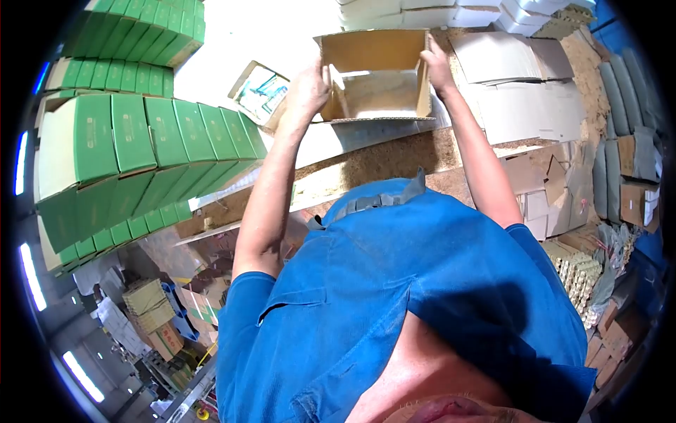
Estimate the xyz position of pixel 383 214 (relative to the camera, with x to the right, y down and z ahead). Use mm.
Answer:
(44, 7, 265)

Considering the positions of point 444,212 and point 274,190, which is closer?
point 444,212

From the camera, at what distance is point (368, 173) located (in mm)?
683

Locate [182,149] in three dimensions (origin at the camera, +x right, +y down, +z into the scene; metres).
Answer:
(-0.357, -0.128, 0.353)

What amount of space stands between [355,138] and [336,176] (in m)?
0.155

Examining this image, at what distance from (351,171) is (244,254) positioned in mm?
471

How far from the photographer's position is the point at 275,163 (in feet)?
1.089

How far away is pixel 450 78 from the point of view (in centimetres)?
31.3

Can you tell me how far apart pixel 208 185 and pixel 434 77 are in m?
0.633

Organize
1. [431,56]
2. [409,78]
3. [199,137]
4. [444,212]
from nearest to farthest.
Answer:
[444,212]
[431,56]
[199,137]
[409,78]

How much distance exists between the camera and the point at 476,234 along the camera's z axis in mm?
193

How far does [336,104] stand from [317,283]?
0.592m

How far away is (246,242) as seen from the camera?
315 mm

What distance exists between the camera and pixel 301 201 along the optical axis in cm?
78.5

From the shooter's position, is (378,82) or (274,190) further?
(378,82)

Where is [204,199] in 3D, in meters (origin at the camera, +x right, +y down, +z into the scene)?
(-0.605, -0.038, 0.771)

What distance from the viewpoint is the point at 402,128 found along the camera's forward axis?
2.002 feet

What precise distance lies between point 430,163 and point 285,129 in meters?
0.490

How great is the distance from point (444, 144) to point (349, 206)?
0.493 metres

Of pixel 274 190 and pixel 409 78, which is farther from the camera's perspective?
pixel 409 78

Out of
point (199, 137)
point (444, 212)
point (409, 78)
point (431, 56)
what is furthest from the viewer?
point (409, 78)

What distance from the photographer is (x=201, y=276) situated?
1.280 m

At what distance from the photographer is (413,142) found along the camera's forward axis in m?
0.643
